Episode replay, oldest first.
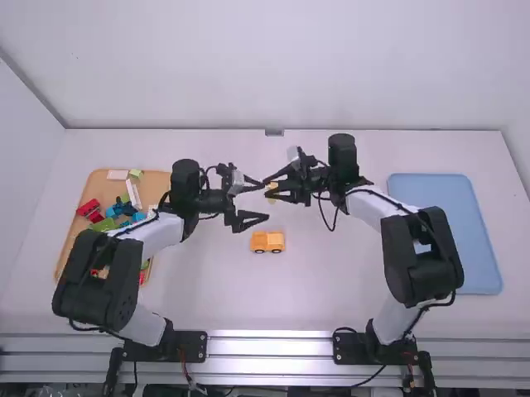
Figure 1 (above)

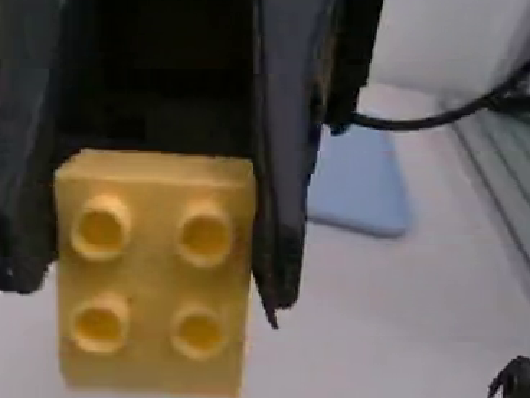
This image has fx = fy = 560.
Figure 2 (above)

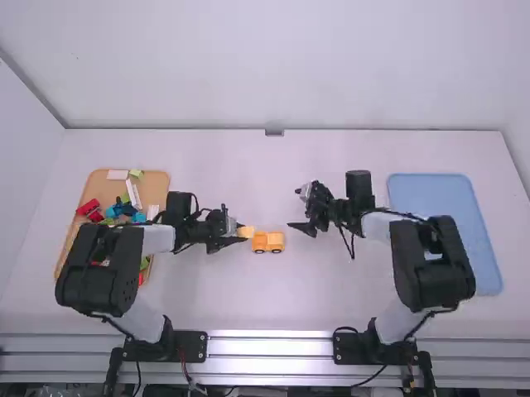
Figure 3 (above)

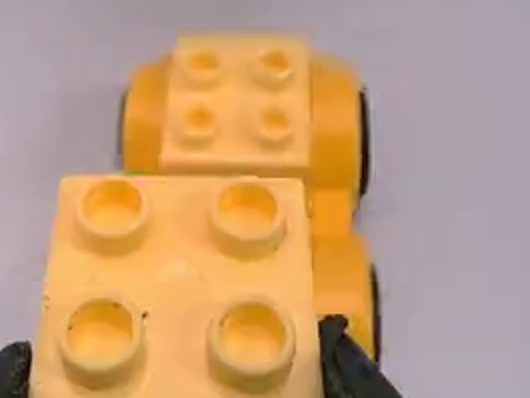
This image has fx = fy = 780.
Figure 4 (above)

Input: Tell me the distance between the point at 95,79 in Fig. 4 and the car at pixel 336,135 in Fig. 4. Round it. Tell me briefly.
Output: Best guess: 4 inches.
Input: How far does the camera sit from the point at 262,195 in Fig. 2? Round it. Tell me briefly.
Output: Depth: 3 inches.
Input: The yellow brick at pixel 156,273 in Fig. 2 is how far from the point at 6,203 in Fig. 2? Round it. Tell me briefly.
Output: roughly 1 inch
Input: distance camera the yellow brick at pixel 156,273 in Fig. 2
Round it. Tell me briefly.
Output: Close to 3 inches.
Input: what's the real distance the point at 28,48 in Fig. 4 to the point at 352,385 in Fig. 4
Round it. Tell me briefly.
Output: Straight line: 7 inches.
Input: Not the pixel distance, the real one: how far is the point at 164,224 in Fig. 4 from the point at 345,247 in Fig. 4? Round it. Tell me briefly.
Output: About 3 inches.
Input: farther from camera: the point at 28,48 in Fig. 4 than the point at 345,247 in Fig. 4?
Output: yes
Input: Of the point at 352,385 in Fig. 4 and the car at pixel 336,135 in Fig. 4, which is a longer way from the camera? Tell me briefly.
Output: The car at pixel 336,135 in Fig. 4, I'd say.
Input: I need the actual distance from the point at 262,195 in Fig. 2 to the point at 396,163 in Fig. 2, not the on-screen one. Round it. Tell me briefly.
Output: Roughly 24 inches in a straight line.
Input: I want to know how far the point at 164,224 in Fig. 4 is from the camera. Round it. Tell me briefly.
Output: The camera is 4 inches from the point at 164,224 in Fig. 4.
